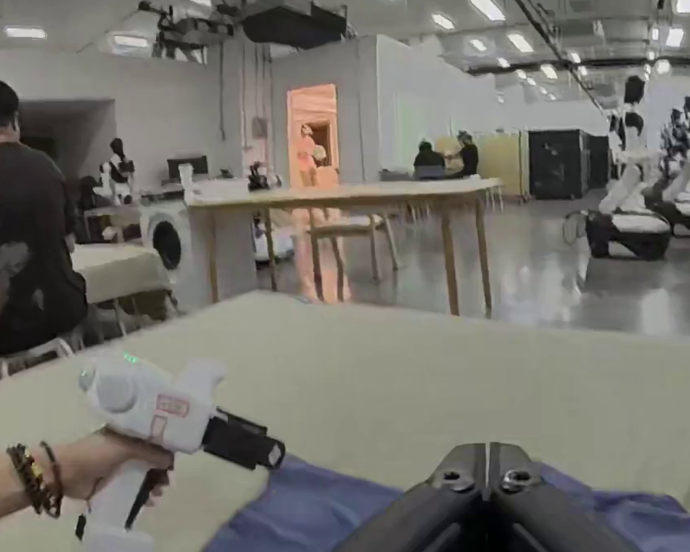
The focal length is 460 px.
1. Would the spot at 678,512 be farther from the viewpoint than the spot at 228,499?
No
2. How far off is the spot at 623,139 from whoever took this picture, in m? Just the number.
3.04
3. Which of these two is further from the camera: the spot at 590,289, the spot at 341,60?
spot at 341,60
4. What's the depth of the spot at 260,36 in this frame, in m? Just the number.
6.88
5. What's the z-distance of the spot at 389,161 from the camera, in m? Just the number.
7.36
